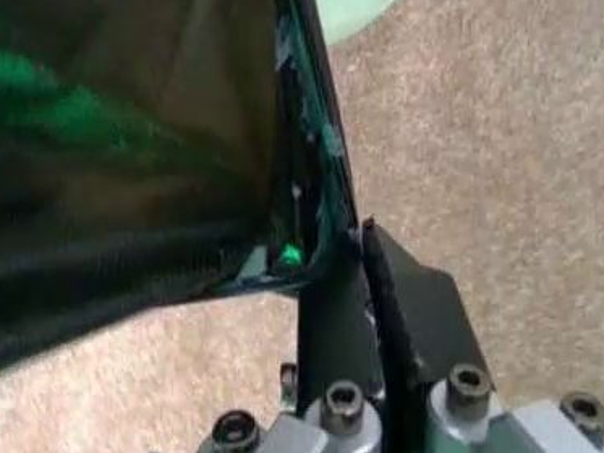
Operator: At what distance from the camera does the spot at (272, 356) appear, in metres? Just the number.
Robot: 0.412
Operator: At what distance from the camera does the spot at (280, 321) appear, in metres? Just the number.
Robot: 0.419
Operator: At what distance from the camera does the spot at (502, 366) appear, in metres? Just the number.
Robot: 0.328
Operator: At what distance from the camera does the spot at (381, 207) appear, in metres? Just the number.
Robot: 0.389
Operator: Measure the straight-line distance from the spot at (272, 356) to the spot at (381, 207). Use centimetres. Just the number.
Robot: 12.2
